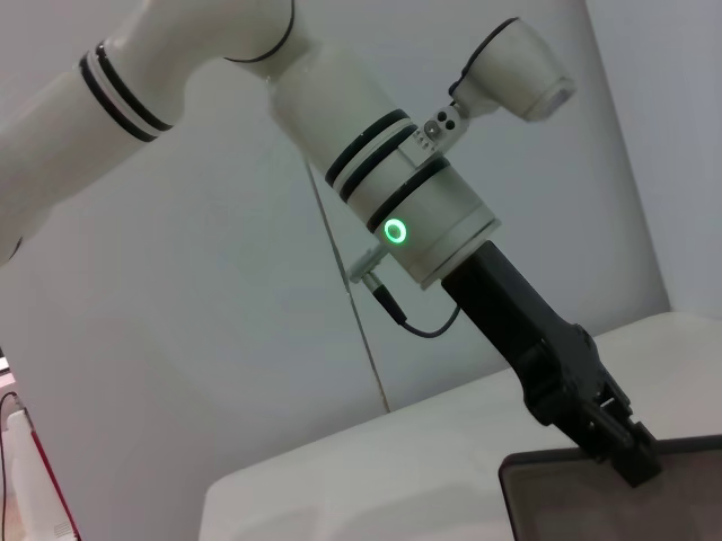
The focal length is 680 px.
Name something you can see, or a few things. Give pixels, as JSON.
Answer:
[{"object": "case", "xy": [609, 496]}]

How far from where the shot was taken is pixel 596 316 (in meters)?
0.860

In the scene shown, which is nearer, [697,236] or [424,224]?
[424,224]

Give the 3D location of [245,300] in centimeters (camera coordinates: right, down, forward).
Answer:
(-14.4, 3.3, 79.7)

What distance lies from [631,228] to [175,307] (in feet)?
1.833

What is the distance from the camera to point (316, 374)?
820 millimetres

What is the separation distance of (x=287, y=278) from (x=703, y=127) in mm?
475

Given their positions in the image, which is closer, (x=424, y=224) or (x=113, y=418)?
(x=424, y=224)

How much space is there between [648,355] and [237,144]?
20.00 inches

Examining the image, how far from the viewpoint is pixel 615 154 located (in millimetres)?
836

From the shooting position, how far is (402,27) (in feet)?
2.540

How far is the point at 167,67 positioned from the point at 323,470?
463 mm

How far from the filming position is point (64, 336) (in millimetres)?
777

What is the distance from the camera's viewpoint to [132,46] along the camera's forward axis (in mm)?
377

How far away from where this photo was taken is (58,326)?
2.541 ft

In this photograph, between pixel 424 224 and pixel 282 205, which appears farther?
pixel 282 205

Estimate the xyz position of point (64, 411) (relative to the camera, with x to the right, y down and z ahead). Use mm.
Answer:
(-347, 160, 788)

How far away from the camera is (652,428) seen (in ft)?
1.873
